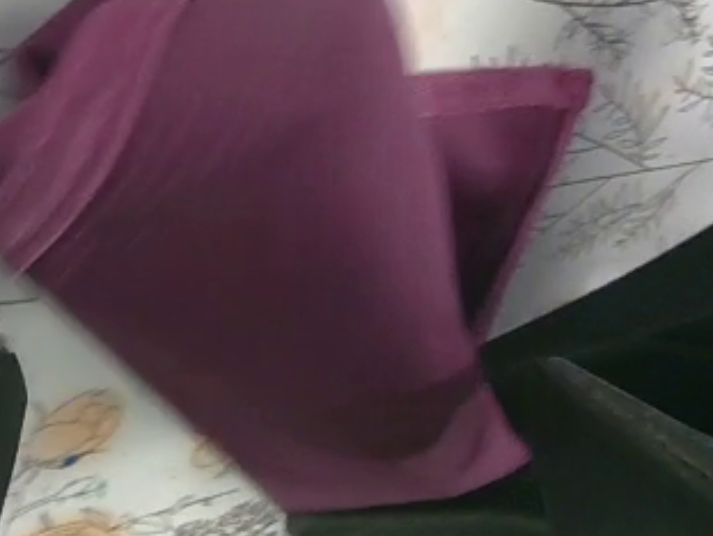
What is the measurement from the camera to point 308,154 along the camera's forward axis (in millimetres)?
113

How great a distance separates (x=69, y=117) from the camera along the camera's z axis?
0.102 meters

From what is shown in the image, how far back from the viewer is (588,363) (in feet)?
0.589

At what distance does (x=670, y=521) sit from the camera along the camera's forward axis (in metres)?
0.098

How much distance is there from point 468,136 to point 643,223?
9.6 cm

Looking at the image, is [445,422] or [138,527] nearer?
[445,422]

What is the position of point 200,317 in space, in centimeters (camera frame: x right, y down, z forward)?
(-2.2, 0.7, 12.5)

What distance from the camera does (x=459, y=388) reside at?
0.151m

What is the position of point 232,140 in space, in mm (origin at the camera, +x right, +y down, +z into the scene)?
(-15, -15, 108)

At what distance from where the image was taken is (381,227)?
12.3 centimetres

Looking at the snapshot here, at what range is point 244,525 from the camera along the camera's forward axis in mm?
221

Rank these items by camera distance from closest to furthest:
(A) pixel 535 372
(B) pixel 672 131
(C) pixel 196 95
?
(C) pixel 196 95 → (A) pixel 535 372 → (B) pixel 672 131

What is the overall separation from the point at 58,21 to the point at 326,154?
0.041 meters

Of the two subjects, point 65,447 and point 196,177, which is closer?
point 196,177

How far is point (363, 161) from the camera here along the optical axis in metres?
0.117

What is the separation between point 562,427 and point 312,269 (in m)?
0.043

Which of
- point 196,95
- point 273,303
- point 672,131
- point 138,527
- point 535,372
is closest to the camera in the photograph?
point 196,95

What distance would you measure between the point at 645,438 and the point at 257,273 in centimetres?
5.3

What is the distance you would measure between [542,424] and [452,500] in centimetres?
3.4

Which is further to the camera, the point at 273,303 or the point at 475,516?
the point at 475,516

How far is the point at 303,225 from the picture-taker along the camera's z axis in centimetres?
11.9

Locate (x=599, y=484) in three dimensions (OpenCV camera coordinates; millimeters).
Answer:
(31, 28, 118)
